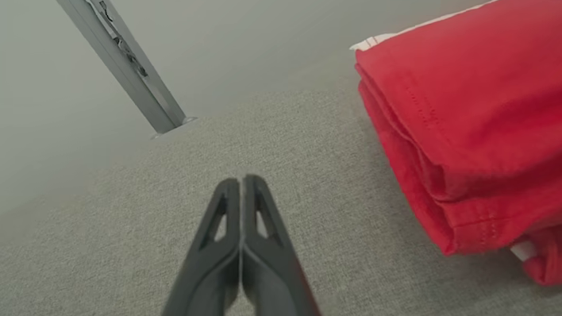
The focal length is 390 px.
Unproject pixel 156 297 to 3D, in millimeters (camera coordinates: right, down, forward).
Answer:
(-84, 94, 255)

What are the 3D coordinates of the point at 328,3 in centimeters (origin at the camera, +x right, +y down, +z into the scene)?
(7.8, -26.7, 68.2)

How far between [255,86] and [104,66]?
0.285 meters

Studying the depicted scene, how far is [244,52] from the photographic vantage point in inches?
28.14

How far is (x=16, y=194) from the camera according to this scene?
2.691 ft

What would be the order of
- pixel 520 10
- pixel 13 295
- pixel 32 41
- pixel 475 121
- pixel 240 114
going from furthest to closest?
pixel 32 41, pixel 240 114, pixel 13 295, pixel 520 10, pixel 475 121

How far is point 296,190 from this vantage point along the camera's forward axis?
28.3 cm

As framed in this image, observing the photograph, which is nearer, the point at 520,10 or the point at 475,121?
the point at 475,121

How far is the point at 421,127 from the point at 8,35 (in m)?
0.733

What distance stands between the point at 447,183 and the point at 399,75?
68 millimetres

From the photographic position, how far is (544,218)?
157mm

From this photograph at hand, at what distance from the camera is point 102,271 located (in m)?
0.297

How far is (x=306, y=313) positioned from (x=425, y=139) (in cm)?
12.3

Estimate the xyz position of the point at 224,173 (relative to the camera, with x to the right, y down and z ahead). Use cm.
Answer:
(-5.0, 1.3, 33.5)

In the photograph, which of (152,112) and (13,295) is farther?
(152,112)

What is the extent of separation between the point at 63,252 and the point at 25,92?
19.80 inches

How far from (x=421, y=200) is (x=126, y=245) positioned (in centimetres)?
23.8

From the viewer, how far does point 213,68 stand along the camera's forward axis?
0.727m

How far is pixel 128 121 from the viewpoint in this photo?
75.8 cm

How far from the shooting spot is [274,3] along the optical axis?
670 mm

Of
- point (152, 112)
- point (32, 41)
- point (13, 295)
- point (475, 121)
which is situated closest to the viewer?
point (475, 121)

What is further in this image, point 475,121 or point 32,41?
point 32,41

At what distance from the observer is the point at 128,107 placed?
742mm
